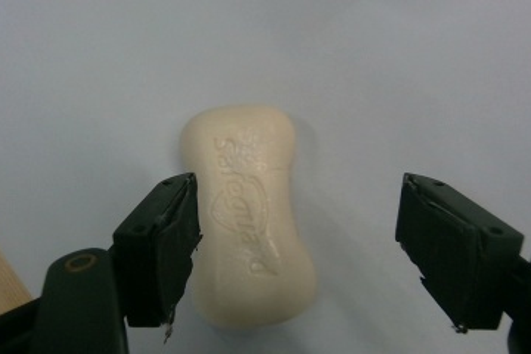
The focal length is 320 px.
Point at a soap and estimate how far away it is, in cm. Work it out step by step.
Pixel: (251, 214)
Opposite edges: (237, 106), (258, 325)
Size in the image = sqrt((258 - 237)^2 + (325 - 106)^2) = 220 px
Physical size: about 8.8 cm
Distance from the camera = focal length * physical size / size in the image = 320 * 8.8 / 220 = 12.8 cm
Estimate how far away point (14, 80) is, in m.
0.165
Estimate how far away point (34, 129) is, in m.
0.161
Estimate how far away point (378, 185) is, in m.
0.159
